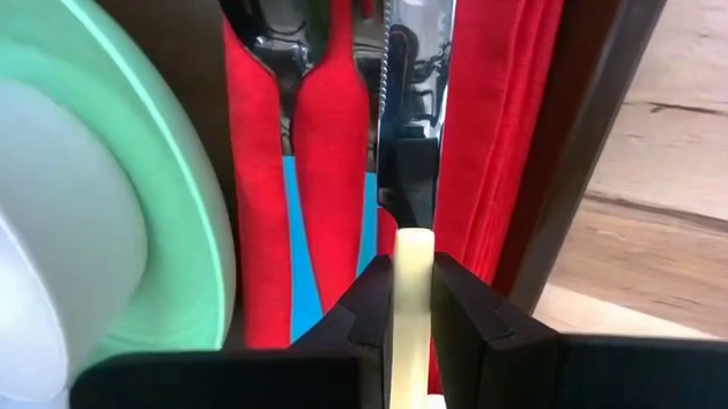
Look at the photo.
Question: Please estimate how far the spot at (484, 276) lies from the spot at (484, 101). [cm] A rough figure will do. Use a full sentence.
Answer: The actual distance between the spot at (484, 276) and the spot at (484, 101) is close to 6 cm.

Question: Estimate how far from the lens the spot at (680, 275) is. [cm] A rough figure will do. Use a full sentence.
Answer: Seen from the camera, the spot at (680, 275) lies at a depth of 13 cm.

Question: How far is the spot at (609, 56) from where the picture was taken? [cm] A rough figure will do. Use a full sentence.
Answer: The camera sees the spot at (609, 56) at a depth of 10 cm.

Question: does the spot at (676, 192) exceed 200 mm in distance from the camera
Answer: no

